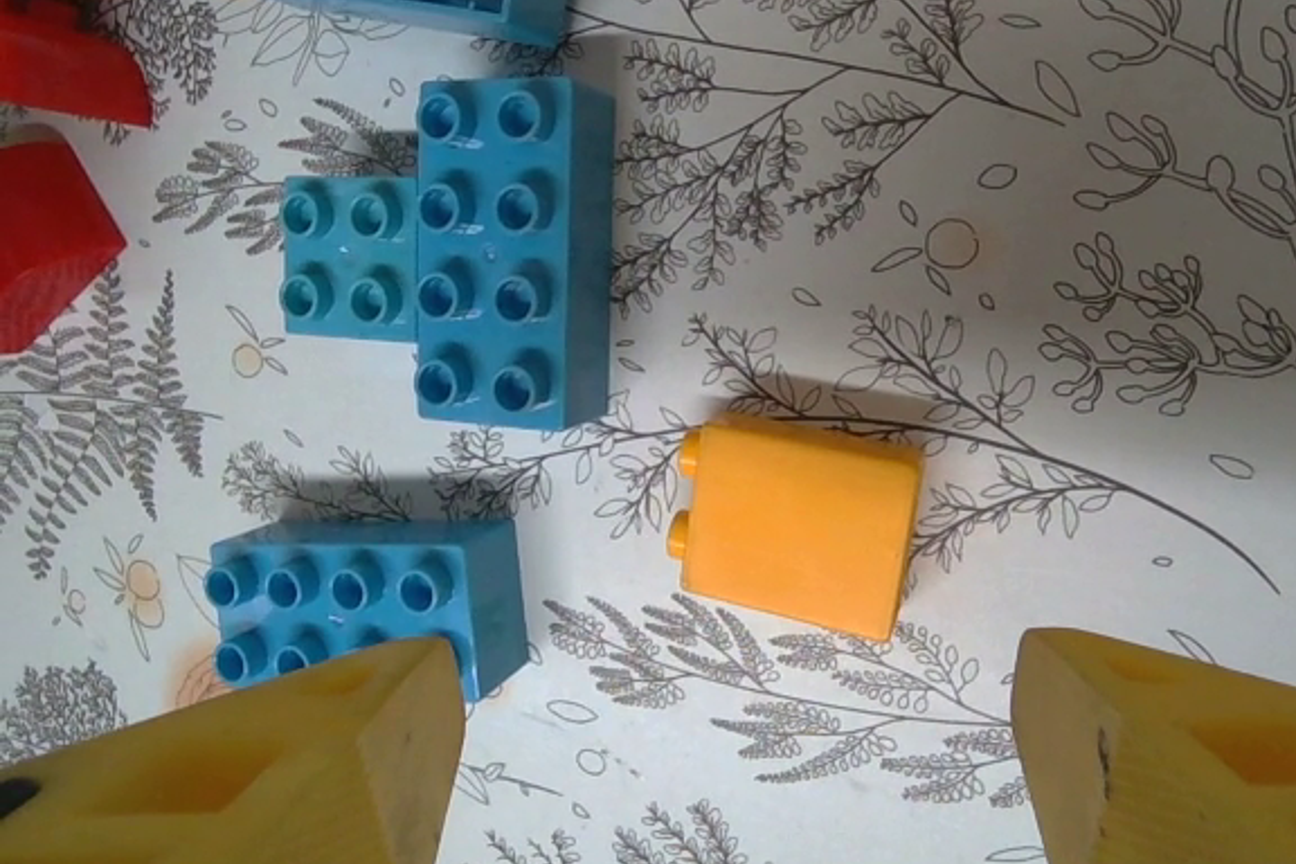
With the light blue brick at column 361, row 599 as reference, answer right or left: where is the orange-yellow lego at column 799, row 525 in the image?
Right.
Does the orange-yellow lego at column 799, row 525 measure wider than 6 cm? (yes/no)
No.
